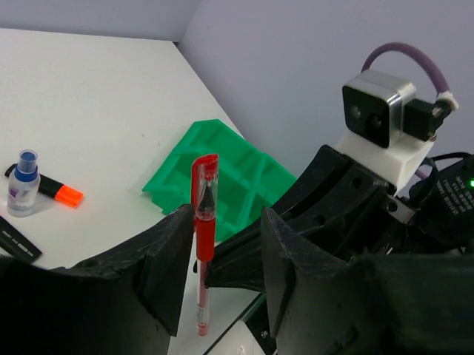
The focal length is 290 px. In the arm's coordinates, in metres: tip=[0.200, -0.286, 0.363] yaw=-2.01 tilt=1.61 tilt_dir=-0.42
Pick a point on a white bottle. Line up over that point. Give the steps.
White bottle: pixel (24, 180)
Going straight down, the gripper lands at: (219, 217)
Gap right in the picture ≈ -0.128 m
Gap up in the picture ≈ 0.140 m
Picture right, in the arm's axes = (cos(yaw), sin(yaw)) = (cos(-2.01), sin(-2.01)) = (-0.425, -0.905)
Picture up, in the arm's axes = (-sin(yaw), cos(yaw)) = (0.905, -0.425)
Move = gap right × picture right + gap up × picture up = -0.128 × (-0.425, -0.905) + 0.140 × (0.905, -0.425) = (0.181, 0.056) m
Goal = tip + move = (0.200, -0.286) + (0.181, 0.056) = (0.381, -0.230) m
Length of the move = √(0.181² + 0.056²) = 0.189 m
Lined up before the move (within 0.02 m)? 0.189 ≥ 0.02, so no
